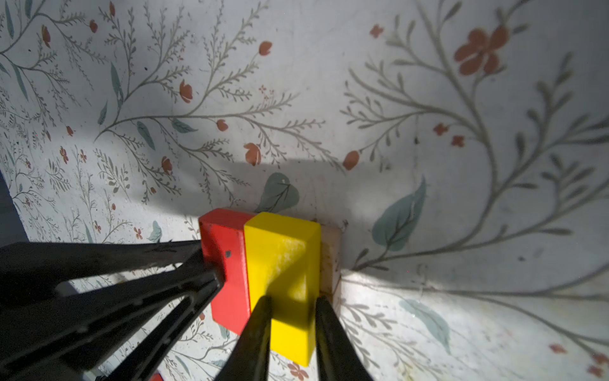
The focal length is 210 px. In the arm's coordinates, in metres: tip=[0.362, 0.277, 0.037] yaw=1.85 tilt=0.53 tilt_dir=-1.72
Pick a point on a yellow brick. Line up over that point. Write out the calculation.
Yellow brick: at (280, 251)
Spot straight below the gripper: (291, 307)
Error right in the picture ≈ -0.003 m
Error up in the picture ≈ 0.027 m
Picture right, in the arm's axes = (cos(yaw), sin(yaw)) = (cos(1.85), sin(1.85)) = (-0.276, 0.961)
Picture up, in the arm's axes = (-sin(yaw), cos(yaw)) = (-0.961, -0.276)
Move = error right × picture right + error up × picture up = -0.003 × (-0.276, 0.961) + 0.027 × (-0.961, -0.276) = (-0.025, -0.010) m
New position = tip + move = (0.362, 0.277) + (-0.025, -0.010) = (0.337, 0.267) m
Length of the move = √((-0.025)² + (-0.010)²) = 0.027 m
Lined up already (within 0.02 m)? 0.027 ≥ 0.02, so no
